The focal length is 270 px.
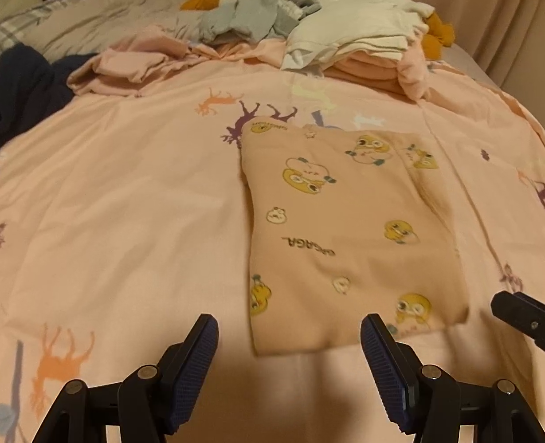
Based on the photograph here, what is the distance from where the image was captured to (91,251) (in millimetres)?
190

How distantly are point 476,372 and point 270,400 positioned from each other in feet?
0.560

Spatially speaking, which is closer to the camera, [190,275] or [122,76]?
[190,275]

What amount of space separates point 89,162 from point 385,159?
31.3 cm

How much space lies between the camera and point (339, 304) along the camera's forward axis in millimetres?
161

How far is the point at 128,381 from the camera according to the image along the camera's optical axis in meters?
0.065

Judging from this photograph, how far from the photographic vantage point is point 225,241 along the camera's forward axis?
0.210 meters

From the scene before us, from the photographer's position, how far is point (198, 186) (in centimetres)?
24.8

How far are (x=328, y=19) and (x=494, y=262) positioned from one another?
50.3 cm

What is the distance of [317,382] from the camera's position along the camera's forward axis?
0.483 feet

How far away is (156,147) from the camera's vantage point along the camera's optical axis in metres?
0.281

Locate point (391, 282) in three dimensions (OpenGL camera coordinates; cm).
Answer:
(8.3, -4.2, -17.4)

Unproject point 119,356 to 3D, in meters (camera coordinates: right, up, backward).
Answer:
(-0.103, -0.084, -0.142)

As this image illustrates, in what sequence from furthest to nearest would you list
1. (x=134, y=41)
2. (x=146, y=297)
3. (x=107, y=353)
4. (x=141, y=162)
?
(x=134, y=41)
(x=141, y=162)
(x=146, y=297)
(x=107, y=353)

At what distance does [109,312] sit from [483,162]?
0.558 m

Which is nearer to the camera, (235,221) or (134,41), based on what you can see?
(235,221)

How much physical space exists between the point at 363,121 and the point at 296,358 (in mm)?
347

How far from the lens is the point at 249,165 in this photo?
222mm

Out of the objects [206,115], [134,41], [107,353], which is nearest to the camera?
[107,353]

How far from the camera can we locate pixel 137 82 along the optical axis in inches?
13.71

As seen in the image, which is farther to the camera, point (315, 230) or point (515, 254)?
point (515, 254)

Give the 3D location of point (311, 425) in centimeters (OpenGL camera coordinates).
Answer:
(2.1, -12.1, -12.8)

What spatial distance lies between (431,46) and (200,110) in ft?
2.292
